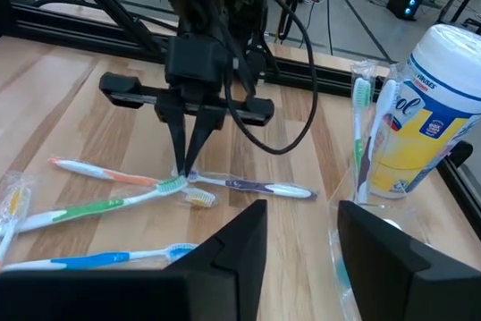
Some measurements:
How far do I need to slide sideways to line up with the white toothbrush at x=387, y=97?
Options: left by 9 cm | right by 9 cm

right by 9 cm

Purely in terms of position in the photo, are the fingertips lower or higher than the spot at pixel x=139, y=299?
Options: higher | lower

higher

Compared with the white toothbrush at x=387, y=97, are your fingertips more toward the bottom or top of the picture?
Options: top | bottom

bottom

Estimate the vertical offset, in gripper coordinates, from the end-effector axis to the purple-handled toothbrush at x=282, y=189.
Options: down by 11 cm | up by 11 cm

down by 11 cm

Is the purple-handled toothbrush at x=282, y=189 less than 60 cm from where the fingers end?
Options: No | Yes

Yes

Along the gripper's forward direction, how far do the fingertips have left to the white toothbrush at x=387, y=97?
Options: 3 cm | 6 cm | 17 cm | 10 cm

17 cm

